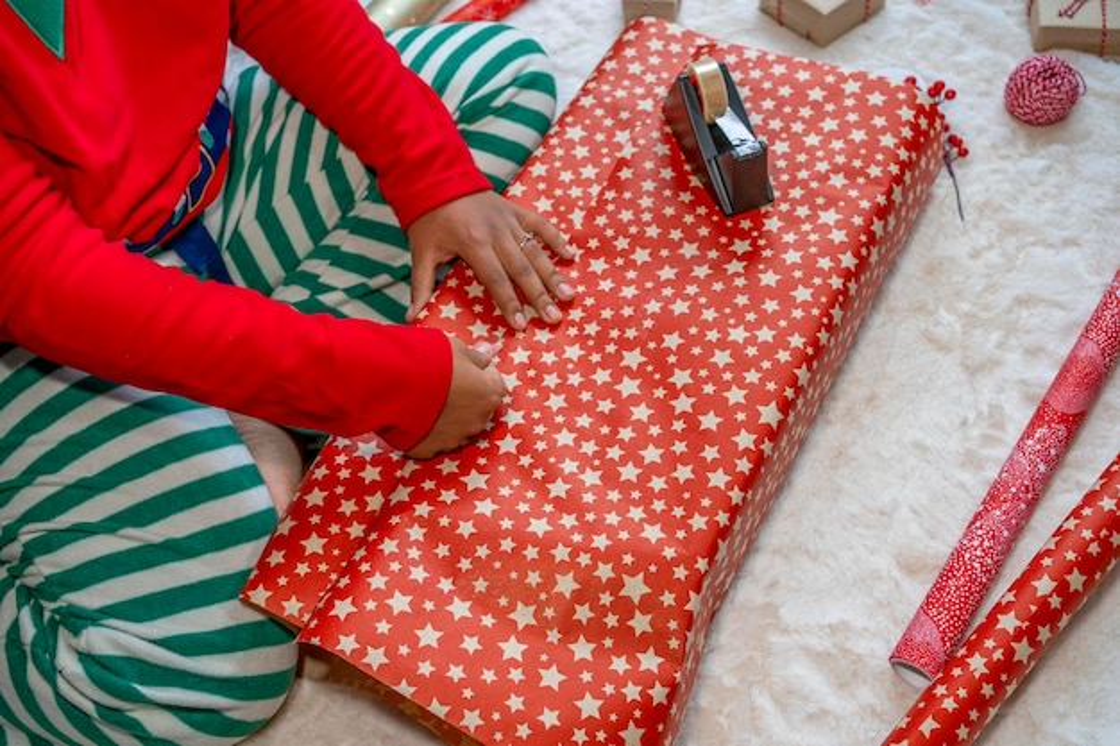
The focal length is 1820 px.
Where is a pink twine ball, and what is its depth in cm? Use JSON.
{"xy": [1043, 90], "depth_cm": 169.6}
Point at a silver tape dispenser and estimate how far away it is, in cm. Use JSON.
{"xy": [718, 136], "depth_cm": 152.3}
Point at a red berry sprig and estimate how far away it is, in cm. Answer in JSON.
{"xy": [952, 136], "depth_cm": 172.8}
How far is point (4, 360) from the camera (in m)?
1.474
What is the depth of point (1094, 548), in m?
1.398
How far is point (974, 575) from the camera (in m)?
1.460
